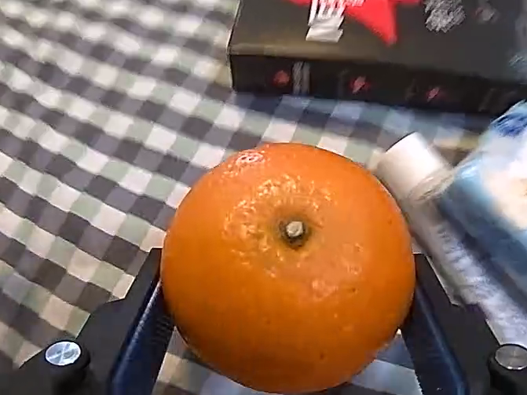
Which is farther out, the black Nescafe box seen at [334, 18] or the orange seen at [287, 252]?
Options: the black Nescafe box | the orange
Answer: the black Nescafe box
Before I do anything, I need to know how wide the orange seen at [287, 252] is.
Options: 8.3 centimeters | 3.0 centimeters | 5.0 centimeters
Answer: 5.0 centimeters
